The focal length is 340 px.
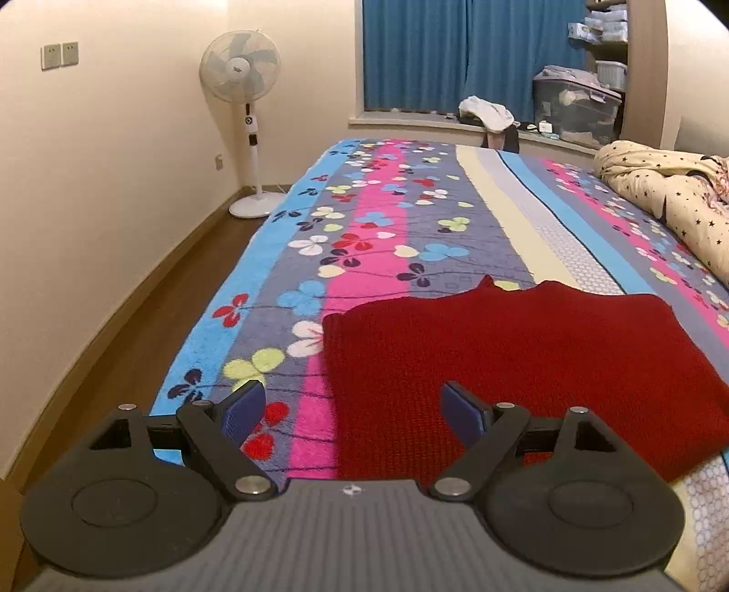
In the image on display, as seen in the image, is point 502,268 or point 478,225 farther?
point 478,225

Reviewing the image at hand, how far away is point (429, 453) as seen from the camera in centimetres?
23.5

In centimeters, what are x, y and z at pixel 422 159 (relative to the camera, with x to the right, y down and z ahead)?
(23.9, -52.1, 112.3)

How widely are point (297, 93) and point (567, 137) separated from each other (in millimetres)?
1794

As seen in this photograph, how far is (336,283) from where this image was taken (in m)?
0.471

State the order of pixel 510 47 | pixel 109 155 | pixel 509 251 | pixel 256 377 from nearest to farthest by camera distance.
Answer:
pixel 256 377 < pixel 509 251 < pixel 109 155 < pixel 510 47

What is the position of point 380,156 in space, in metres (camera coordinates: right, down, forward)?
(0.089, -0.531, 1.139)

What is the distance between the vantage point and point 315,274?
1.604 feet

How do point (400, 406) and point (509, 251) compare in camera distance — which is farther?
point (509, 251)

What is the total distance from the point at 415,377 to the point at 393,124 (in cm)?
195.9

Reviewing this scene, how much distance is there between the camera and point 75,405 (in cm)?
80.7

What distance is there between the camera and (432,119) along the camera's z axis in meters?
2.035

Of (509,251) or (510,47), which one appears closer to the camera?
(509,251)

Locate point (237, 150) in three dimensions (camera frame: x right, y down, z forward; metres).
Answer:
(-0.743, -0.970, 1.899)

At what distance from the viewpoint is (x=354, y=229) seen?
622 millimetres

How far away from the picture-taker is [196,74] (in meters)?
1.346

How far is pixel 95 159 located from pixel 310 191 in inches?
33.60

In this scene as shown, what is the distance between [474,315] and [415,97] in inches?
97.82

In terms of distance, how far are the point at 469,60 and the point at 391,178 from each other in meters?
1.969

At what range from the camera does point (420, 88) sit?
2.179 meters

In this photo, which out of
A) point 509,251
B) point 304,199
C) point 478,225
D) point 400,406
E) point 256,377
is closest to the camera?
point 400,406

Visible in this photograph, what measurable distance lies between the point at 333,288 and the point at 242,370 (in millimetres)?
177

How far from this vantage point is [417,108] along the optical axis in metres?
2.281
